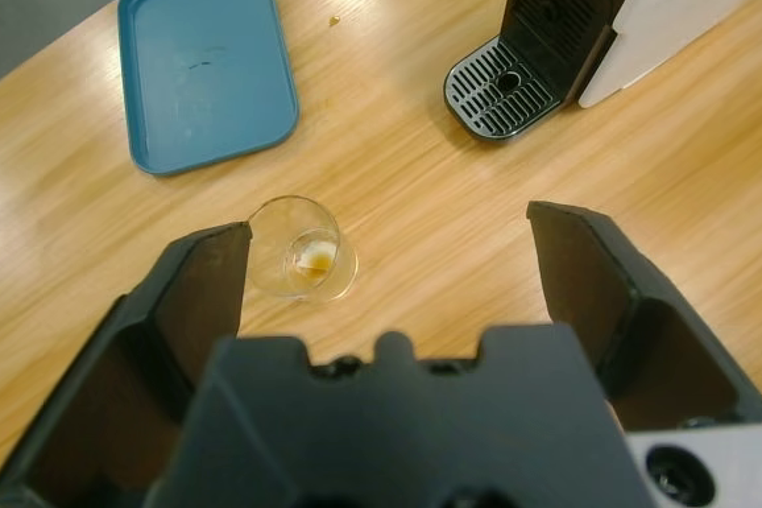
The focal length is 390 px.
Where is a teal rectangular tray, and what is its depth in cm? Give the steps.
Location: (203, 58)
Endpoints: (122, 80), (283, 40)
Size in the image = √((283 − 122)² + (80 − 40)²) = 166 px
Actual size ≈ 17.1 cm
Depth = focal length × actual size ÷ size in the image = 390 × 17.1 ÷ 166 = 40.2 cm
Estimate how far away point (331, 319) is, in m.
0.33
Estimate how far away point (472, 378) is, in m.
0.05
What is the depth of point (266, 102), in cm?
38.2
